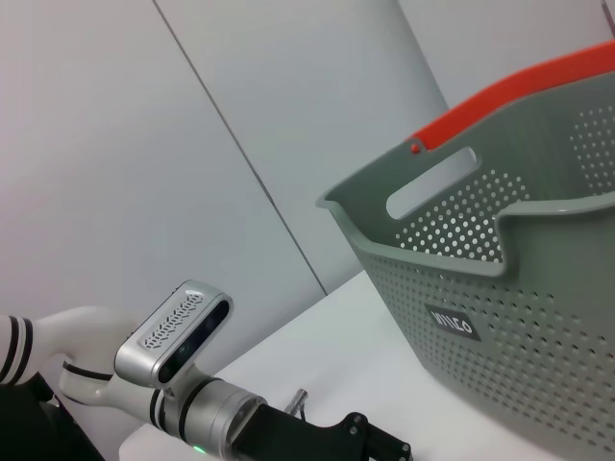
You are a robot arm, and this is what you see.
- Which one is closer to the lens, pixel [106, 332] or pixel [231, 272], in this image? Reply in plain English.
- Between pixel [106, 332] and pixel [231, 272], the lens is nearest to pixel [106, 332].
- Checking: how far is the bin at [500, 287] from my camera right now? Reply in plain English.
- The bin at [500, 287] appears at a camera distance of 0.313 metres.
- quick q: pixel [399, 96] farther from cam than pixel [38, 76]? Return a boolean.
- true
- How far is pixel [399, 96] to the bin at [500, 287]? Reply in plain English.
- The bin at [500, 287] lies at a distance from pixel [399, 96] of about 0.680 metres.
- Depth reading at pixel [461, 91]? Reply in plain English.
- Looking through the camera, pixel [461, 91] is about 0.851 metres away.
